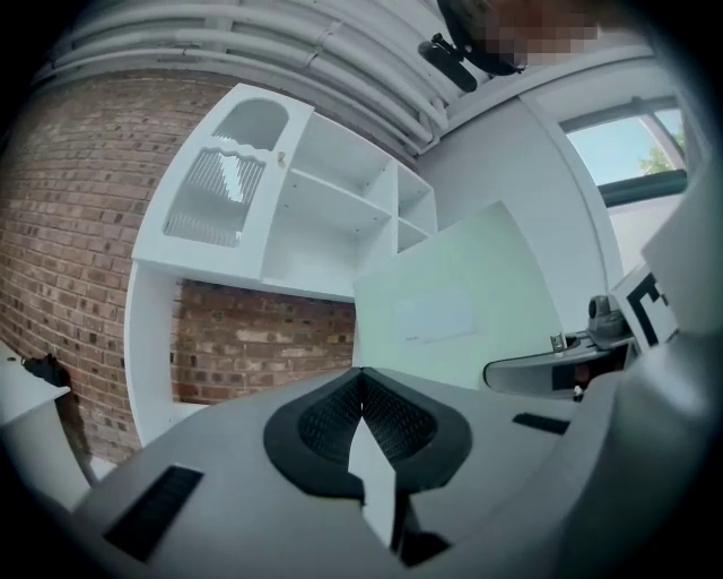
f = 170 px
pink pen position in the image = Not in this picture.
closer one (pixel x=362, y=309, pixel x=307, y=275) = pixel x=362, y=309
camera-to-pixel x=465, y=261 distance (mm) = 164
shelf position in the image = x=339, y=215
